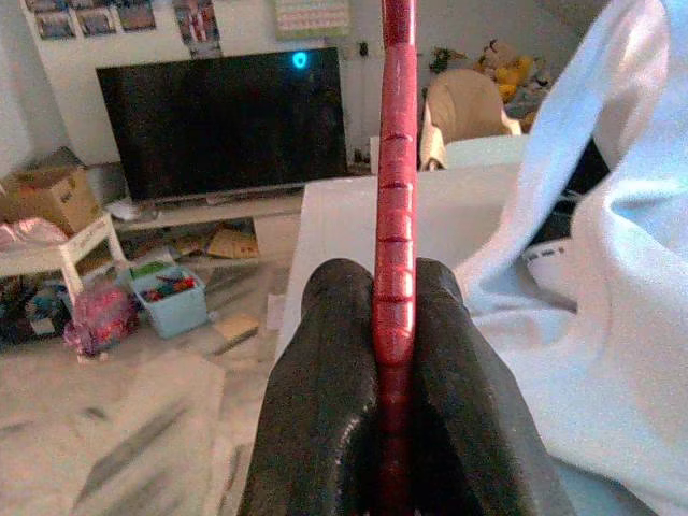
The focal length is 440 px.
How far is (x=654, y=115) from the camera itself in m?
0.216

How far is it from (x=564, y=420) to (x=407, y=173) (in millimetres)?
158

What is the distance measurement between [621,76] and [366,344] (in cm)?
24.7

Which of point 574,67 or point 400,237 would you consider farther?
point 574,67

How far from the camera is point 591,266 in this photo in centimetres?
22.2

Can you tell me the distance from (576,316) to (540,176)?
82mm

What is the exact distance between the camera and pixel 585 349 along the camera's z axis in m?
0.217

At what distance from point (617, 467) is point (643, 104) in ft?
0.598

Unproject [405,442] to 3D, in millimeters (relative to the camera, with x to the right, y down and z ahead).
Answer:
(8, 27, 63)

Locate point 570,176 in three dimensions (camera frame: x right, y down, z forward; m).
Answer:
(0.129, -0.045, 0.253)

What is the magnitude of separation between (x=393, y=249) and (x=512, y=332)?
0.649ft

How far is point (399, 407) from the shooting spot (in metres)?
0.064

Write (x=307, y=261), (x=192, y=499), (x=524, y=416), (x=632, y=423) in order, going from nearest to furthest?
(x=524, y=416)
(x=632, y=423)
(x=307, y=261)
(x=192, y=499)

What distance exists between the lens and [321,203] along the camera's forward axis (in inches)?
22.92

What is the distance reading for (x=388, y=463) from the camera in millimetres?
63

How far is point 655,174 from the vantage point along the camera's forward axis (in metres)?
0.210

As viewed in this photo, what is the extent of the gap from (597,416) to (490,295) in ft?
0.330

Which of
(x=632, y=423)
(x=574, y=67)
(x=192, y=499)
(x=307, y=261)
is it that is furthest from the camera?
(x=192, y=499)

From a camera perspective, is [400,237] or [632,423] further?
[632,423]

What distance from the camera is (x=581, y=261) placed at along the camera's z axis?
9.06 inches

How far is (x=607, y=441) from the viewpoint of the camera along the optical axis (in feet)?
0.572

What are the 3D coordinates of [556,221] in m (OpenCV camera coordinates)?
(0.120, -0.019, 0.252)
